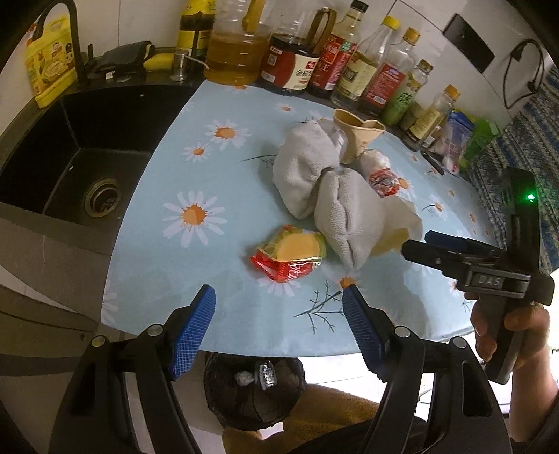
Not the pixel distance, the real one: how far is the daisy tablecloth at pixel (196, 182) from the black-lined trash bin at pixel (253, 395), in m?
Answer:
0.547 metres
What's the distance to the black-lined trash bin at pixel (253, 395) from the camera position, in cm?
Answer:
45.8 centimetres
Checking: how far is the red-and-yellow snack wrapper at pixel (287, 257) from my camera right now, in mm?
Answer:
187 millimetres
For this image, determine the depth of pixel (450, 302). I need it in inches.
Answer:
9.9 inches
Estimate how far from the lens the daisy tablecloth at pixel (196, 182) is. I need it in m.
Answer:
0.220 metres
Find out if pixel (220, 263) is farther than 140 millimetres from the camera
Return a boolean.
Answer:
true
